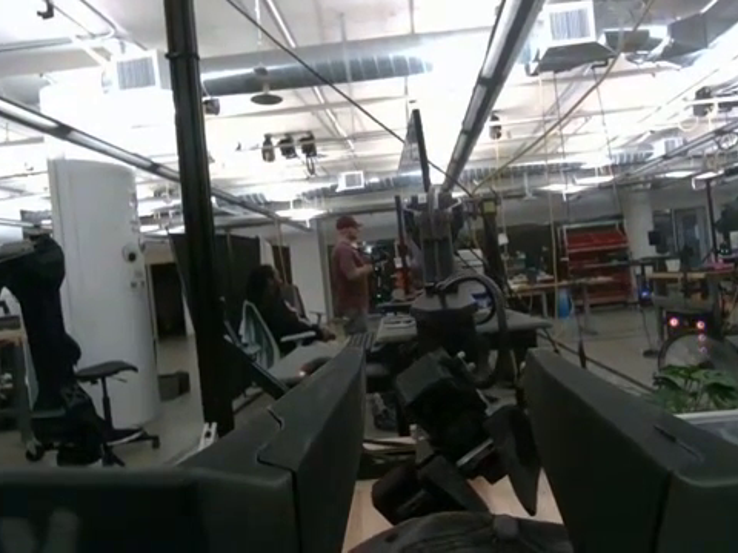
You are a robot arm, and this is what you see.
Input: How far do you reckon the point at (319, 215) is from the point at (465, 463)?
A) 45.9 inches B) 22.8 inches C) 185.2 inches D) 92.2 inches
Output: C)
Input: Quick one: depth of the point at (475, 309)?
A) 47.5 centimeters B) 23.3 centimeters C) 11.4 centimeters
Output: A)
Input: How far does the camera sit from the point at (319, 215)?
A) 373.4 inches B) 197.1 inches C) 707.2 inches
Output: B)
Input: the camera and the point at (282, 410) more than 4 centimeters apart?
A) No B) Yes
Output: B)
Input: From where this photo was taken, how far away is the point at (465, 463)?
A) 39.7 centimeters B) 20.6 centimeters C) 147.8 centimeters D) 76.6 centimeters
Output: A)
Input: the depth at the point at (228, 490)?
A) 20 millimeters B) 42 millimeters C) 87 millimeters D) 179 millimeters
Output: B)
